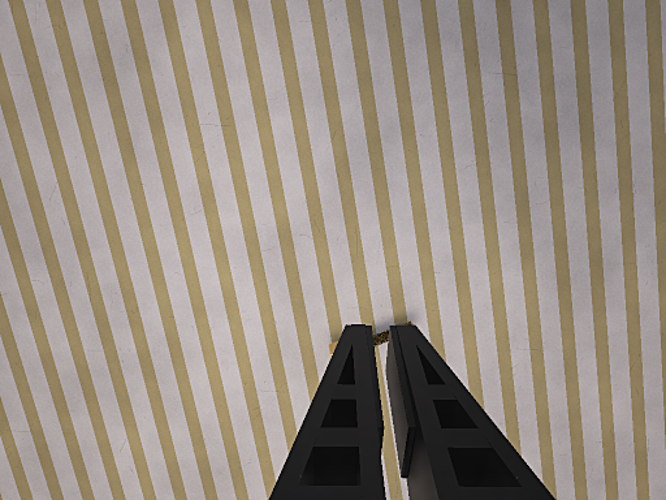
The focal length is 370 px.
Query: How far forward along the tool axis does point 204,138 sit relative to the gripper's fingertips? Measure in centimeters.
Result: 14.1 cm
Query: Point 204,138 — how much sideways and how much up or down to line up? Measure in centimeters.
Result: 8.2 cm left, 1.6 cm up
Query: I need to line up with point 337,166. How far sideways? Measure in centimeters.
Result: 0.9 cm left
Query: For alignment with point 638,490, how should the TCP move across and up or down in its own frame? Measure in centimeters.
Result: 18.0 cm right, 18.3 cm down
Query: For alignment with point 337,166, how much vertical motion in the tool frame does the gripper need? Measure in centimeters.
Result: 0.2 cm up
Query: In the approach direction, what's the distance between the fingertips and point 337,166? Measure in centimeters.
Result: 13.7 cm
